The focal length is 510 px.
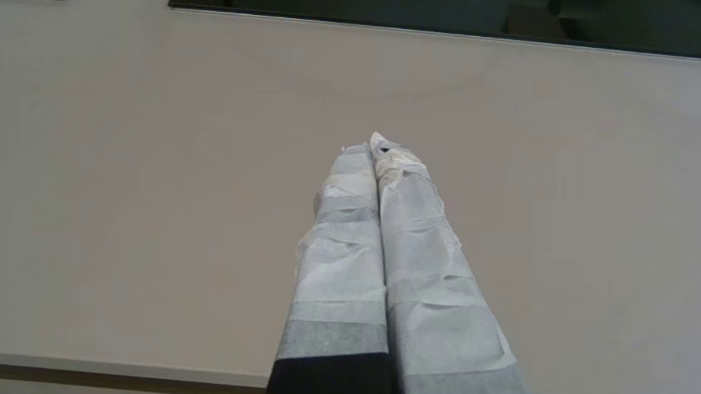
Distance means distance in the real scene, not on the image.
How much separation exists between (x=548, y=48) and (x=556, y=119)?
2.88 inches

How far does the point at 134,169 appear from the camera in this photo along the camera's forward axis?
0.28 meters

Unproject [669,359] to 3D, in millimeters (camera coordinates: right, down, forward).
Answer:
(145, 74, 235)

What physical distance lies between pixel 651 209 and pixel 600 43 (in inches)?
5.80

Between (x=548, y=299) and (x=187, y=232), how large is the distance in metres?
0.18

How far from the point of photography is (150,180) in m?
0.27

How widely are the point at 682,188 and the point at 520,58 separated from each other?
0.432 feet

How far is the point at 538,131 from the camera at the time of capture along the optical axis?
0.31 m

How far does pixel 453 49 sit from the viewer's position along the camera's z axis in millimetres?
355

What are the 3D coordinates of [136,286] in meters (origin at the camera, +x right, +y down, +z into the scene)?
(-0.102, 0.042, 0.237)

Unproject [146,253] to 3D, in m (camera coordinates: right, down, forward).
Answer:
(-0.101, 0.028, 0.247)

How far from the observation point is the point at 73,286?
0.23 meters

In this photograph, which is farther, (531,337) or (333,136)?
(333,136)

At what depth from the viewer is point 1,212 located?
25.5 cm

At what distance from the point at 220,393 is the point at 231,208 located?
0.09 m

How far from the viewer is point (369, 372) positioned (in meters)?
0.07

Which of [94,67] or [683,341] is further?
[94,67]

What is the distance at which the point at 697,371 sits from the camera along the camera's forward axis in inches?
9.13

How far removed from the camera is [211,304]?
235 mm

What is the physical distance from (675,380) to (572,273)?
61mm
